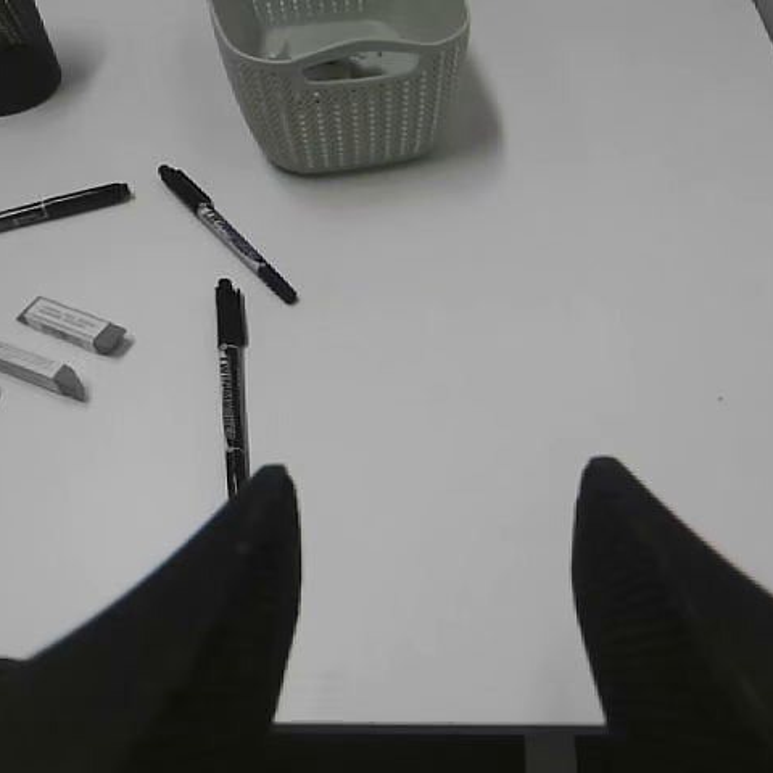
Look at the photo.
Is the pen at <232, 379> right of the gripper or left of it?

left

the depth at the pen at <232, 379> (inches)?

16.1 inches

